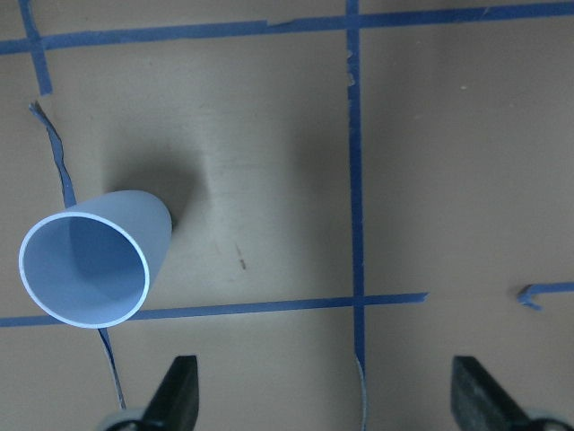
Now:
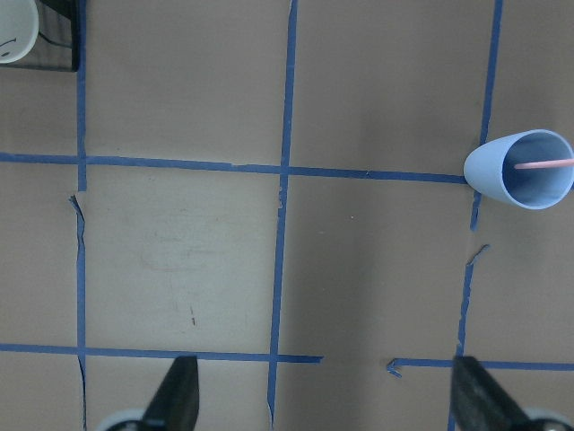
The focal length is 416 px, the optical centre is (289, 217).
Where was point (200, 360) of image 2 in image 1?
[259, 314]
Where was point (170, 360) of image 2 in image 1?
[219, 318]
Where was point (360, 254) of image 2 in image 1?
[480, 142]
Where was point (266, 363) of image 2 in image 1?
[350, 308]
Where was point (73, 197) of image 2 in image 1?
[35, 104]
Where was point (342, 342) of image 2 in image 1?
[453, 271]
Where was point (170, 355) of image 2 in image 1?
[219, 310]
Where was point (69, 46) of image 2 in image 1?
out of view
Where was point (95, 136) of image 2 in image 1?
[46, 1]
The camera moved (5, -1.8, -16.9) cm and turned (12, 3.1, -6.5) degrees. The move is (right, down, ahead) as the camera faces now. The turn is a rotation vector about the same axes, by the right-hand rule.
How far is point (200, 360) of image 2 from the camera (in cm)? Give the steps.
Match in image 1: (259, 314)
Lens distortion: small
With the camera's turn undone = (259, 314) rotated by (-12, -3.1, 6.5) degrees = (216, 407)
Shift in y = 407 − 360 = 47 px
Pixels from centre = 407 − 217 = 190 px
Depth = (focal length × move down − pixels from centre × move ahead) ÷ shift = (416 × (-1.8) − 190 × (-16.9)) ÷ 47 = (-748.8 − (-3211)) ÷ 47 = 2462.2 ÷ 47 = 52.4 cm
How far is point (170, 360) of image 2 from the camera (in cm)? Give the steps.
Match in image 1: (219, 318)
Lens distortion: small
With the camera's turn undone = (219, 318) rotated by (-12, -3.1, 6.5) degrees = (172, 407)
Shift in y = 407 − 360 = 47 px
Pixels from centre = 407 − 217 = 190 px
Depth = (focal length × move down − pixels from centre × move ahead) ÷ shift = (416 × (-1.8) − 190 × (-16.9)) ÷ 47 = (-748.8 − (-3211)) ÷ 47 = 2462.2 ÷ 47 = 52.4 cm
